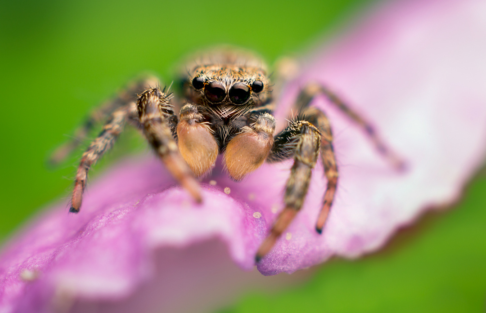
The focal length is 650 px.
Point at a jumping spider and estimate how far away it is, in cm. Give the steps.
Location: (225, 130)
Endpoints: (89, 120), (400, 161)
Size in the image = √((400 - 89)² + (161 - 120)²) = 314 px
Physical size ≈ 1.1 cm
Depth = focal length · physical size / size in the image = 650 · 1.1 / 314 = 2.3 cm
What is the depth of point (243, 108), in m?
0.023
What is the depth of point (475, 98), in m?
0.026
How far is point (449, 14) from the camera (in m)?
0.030
